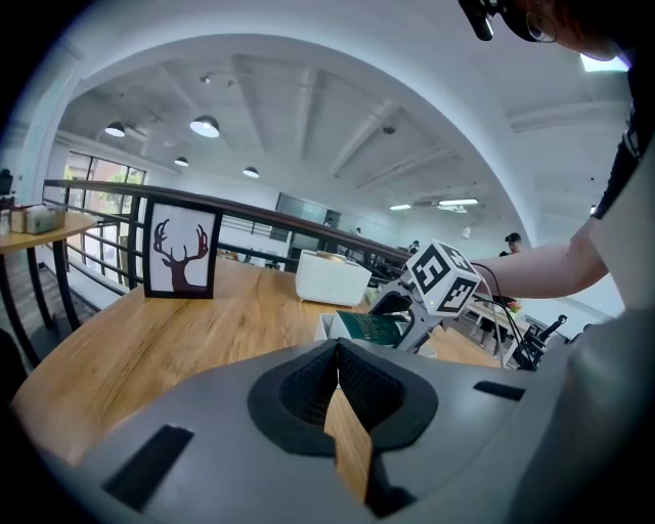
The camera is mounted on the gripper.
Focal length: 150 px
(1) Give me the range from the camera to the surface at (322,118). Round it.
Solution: 3.0 meters.
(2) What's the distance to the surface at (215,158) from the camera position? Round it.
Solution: 4.2 meters.
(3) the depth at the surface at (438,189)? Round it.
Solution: 4.1 meters.
